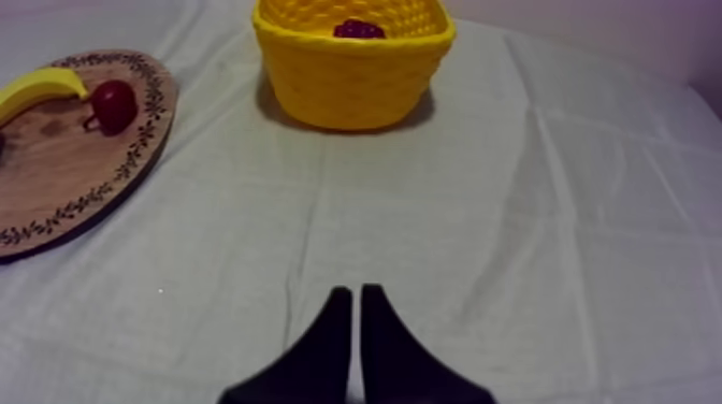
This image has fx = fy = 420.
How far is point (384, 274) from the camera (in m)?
0.296
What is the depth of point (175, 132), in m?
0.358
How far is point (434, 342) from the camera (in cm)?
26.7
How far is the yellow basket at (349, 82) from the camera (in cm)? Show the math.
True size ~ 14.8 cm
Edges: (265, 65), (437, 65)
Size in pixels = 437 - 265 = 172 px
Distance from the camera = focal length * true size / size in pixels = 420 * 14.8 / 172 = 36.1 cm
